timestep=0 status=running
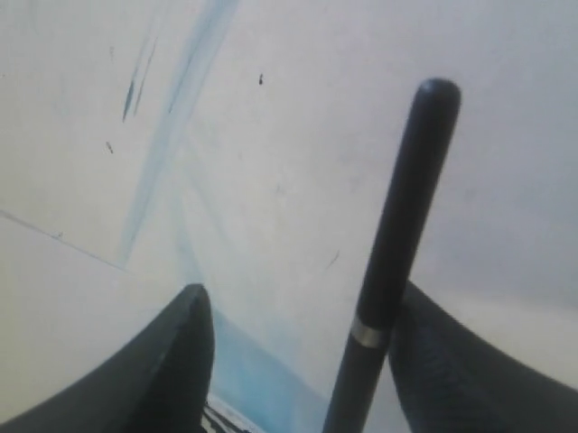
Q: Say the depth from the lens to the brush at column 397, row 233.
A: ~0.09m.
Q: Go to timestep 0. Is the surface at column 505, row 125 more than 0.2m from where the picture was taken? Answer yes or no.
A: No.
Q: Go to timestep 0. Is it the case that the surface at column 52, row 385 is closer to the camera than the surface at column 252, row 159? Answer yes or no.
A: No.
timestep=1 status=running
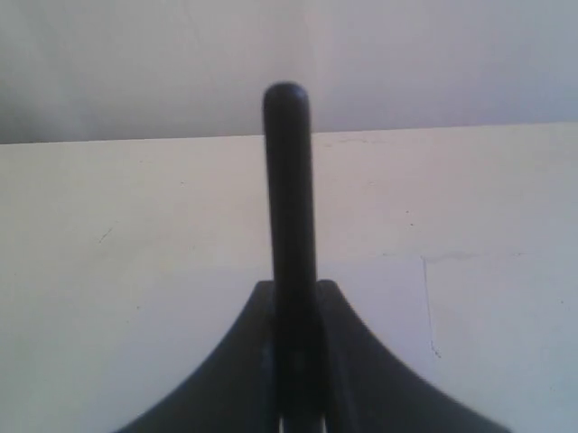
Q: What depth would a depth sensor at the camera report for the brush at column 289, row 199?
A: ~0.09m.
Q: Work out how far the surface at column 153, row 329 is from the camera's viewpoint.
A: ~0.45m.
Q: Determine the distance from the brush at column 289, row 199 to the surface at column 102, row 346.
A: ~0.43m.
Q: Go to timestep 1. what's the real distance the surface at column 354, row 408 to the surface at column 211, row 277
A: ~0.44m.
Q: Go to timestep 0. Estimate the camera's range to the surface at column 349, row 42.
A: ~0.13m.
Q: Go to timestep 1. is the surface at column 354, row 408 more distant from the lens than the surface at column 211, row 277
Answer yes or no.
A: No.
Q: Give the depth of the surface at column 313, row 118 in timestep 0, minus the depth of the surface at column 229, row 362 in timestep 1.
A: 0.06m.
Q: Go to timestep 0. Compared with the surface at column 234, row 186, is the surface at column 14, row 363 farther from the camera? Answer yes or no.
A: Yes.
